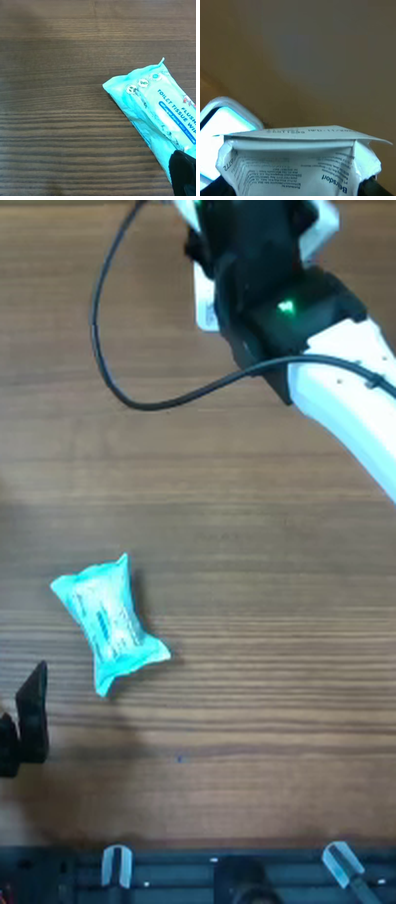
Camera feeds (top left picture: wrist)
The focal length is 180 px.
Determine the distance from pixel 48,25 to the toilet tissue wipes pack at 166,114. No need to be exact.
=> 22 centimeters.
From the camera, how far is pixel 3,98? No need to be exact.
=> 21 centimeters.
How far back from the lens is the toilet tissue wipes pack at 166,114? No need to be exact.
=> 19 centimeters.
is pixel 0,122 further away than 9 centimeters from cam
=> Yes.
